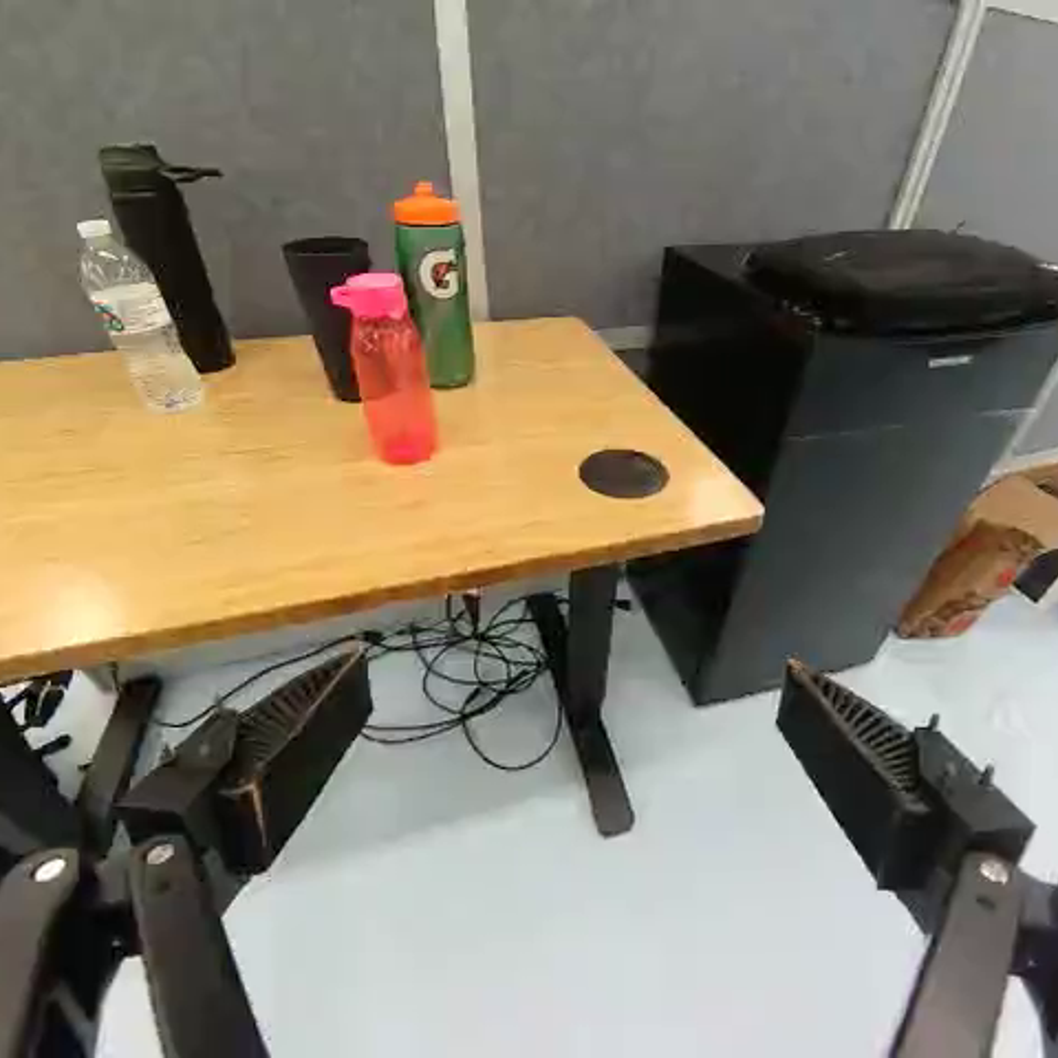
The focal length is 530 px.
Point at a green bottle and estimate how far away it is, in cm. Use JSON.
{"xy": [428, 219], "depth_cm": 58.7}
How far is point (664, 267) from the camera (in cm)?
97.5
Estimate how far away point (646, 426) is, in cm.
65.7
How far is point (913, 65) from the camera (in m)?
0.897
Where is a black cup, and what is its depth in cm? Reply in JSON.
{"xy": [320, 263], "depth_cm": 56.3}
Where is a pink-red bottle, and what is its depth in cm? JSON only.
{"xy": [389, 362], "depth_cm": 50.2}
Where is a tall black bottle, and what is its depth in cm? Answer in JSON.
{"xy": [148, 208], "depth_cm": 59.7}
